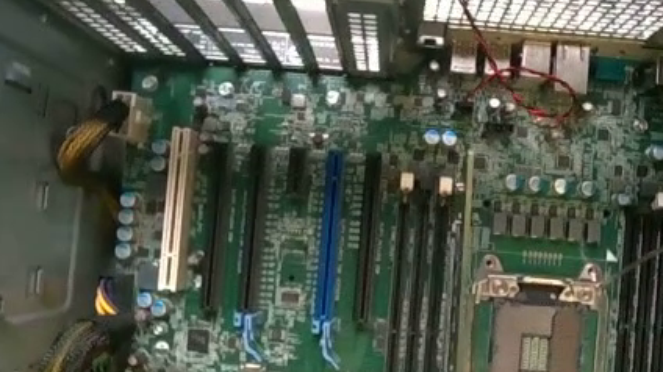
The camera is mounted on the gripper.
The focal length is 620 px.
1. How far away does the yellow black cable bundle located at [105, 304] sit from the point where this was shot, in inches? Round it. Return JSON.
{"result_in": 12}
